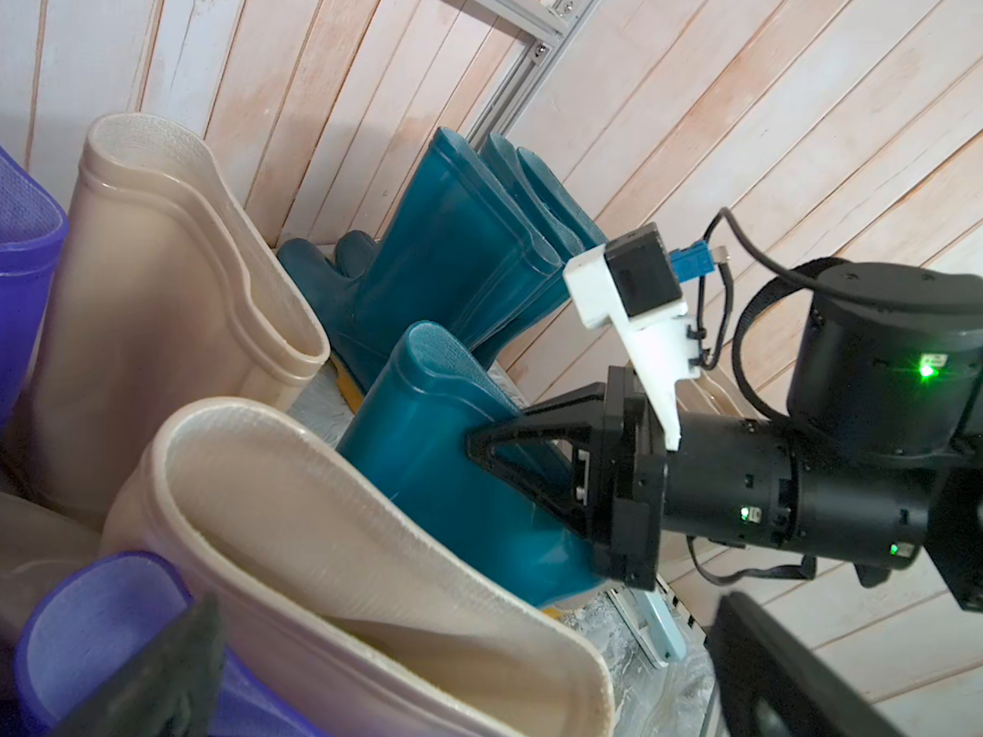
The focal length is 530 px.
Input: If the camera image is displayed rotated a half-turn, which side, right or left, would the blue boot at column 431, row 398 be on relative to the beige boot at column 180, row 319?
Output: left
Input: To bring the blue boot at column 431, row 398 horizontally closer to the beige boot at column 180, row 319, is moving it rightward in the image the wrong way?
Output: yes
